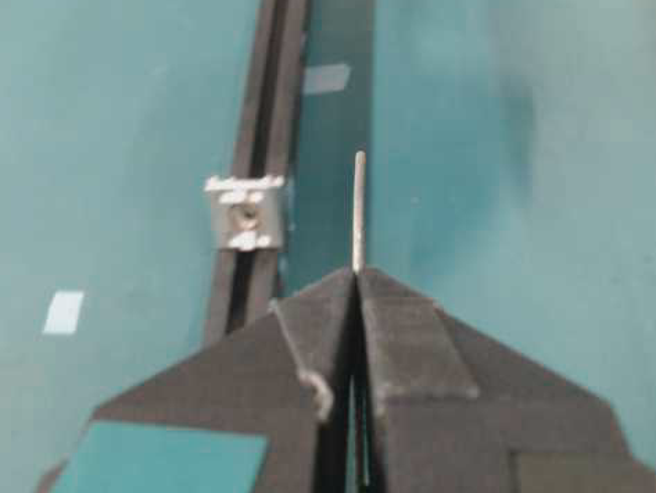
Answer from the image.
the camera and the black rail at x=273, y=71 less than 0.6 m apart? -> yes
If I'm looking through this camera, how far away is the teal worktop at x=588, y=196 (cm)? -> 34.1 cm
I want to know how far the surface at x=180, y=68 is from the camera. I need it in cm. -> 40.2 cm
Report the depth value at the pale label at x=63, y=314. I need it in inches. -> 12.3 in
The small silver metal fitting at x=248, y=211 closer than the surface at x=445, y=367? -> no
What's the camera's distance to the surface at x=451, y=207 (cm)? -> 34.0 cm
